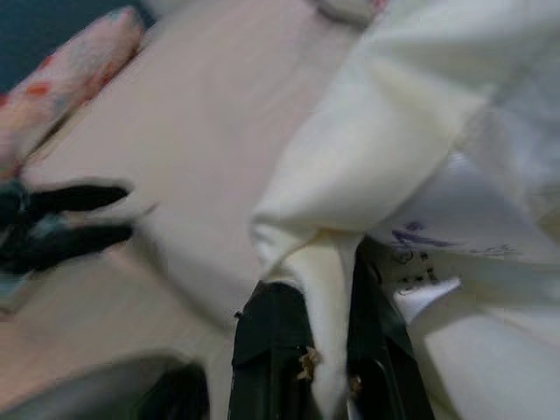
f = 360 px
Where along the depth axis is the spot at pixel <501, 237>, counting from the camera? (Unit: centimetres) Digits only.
7
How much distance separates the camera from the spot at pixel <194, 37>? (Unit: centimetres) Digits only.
89
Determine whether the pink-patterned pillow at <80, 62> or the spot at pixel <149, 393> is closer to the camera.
spot at pixel <149, 393>
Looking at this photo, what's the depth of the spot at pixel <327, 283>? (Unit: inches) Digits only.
3
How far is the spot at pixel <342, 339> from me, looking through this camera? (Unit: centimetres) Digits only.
6
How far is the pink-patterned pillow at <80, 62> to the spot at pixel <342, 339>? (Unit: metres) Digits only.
1.16
